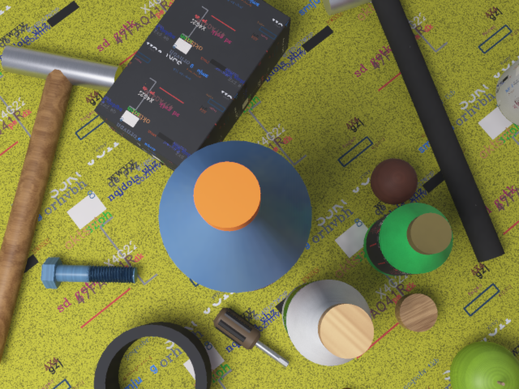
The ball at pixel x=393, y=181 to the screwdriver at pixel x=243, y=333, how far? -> About 0.190 meters apart.
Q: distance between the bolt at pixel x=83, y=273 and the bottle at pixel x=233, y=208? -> I'd say 0.328 meters.
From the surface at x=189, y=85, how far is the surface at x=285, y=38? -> They're about 0.106 meters apart.
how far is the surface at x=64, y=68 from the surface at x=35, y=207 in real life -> Estimated: 0.134 meters.
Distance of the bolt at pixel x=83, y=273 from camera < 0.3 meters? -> no
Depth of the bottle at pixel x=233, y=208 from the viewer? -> Approximately 0.276 meters.
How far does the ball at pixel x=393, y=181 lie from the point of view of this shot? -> Approximately 0.549 meters.
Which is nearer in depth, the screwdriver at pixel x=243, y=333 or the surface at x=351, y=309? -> The surface at x=351, y=309 is closest.
